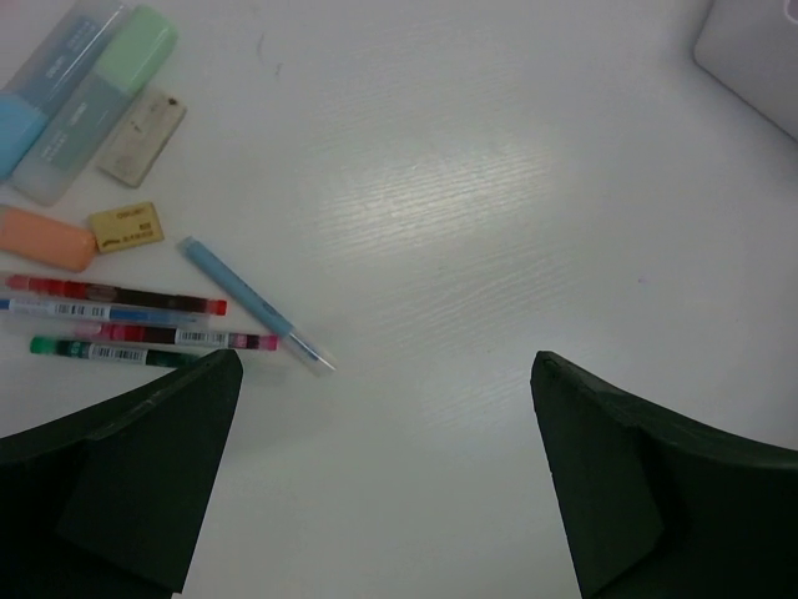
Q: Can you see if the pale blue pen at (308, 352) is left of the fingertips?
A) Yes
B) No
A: A) Yes
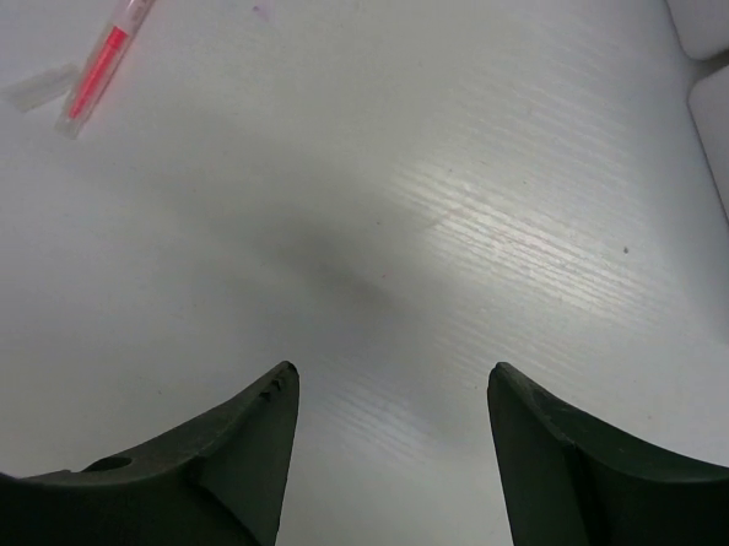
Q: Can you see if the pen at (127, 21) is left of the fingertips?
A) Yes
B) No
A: A) Yes
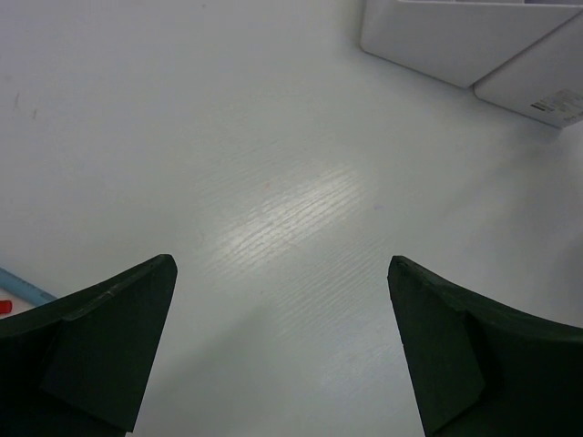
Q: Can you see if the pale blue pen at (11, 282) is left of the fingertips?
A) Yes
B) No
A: A) Yes
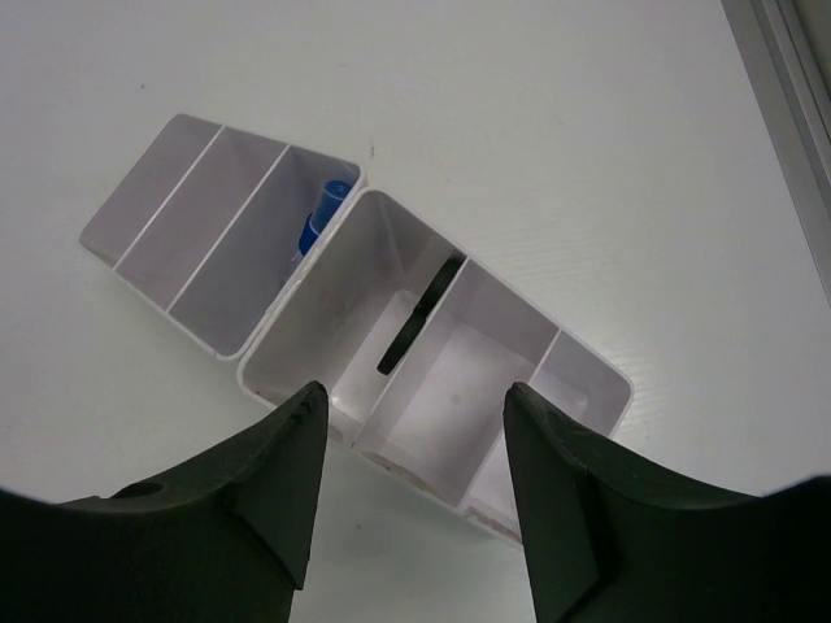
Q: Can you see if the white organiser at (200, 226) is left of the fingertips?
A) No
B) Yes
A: B) Yes
